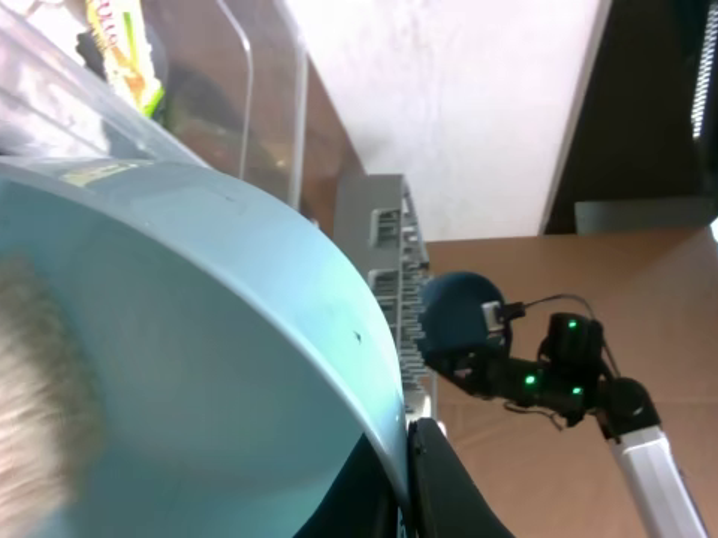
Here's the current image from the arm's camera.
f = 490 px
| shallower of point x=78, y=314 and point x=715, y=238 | point x=78, y=314 |
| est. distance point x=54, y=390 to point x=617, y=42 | 29.2 inches |
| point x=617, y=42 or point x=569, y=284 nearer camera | point x=617, y=42 |
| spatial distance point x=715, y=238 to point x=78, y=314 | 54.2 inches |
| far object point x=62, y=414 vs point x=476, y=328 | point x=476, y=328 |
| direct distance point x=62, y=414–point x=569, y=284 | 47.2 inches |
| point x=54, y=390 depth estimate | 5.2 inches |
